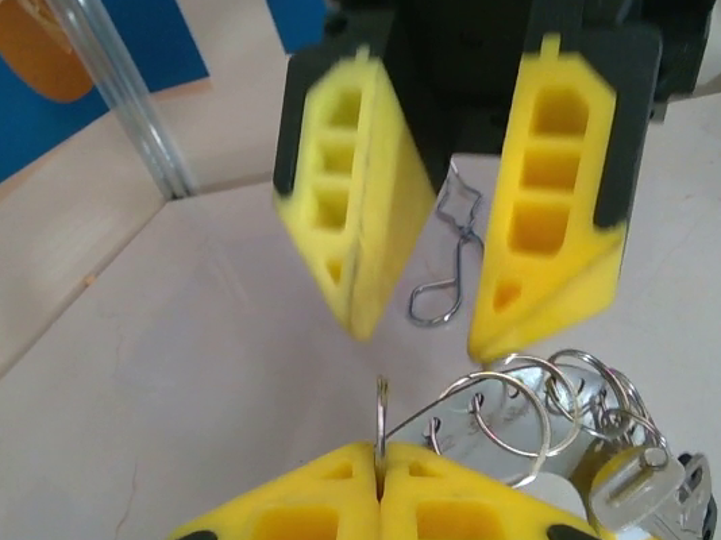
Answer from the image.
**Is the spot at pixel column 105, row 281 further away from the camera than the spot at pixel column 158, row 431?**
yep

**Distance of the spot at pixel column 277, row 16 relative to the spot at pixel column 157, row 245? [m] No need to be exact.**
around 0.31 m

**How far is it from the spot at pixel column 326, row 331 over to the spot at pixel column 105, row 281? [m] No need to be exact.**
around 0.32 m

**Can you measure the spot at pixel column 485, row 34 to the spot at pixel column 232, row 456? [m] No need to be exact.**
around 0.29 m

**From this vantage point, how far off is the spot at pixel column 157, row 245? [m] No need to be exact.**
around 0.63 m

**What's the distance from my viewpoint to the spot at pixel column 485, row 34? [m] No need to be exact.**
around 0.13 m

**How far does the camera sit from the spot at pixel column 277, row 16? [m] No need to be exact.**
around 0.63 m

